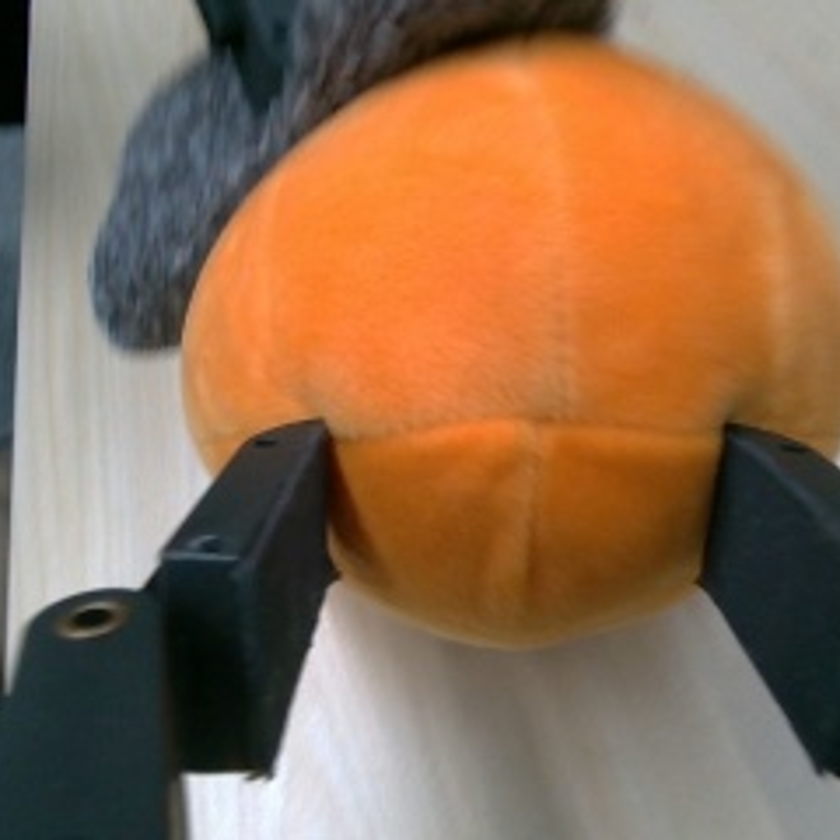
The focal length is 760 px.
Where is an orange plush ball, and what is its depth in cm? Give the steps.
Location: (523, 285)
Edges: (334, 530), (740, 124)
Span in the image = sqrt((740 - 334)**2 + (530 - 124)**2) = 574 px
True span ~ 7.5 cm
Depth = focal length * true span / span in the image = 760 * 7.5 / 574 = 9.9 cm
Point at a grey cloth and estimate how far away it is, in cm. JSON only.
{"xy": [204, 148], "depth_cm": 15.6}
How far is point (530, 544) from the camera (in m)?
0.09
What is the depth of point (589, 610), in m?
0.10
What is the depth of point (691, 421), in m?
0.09
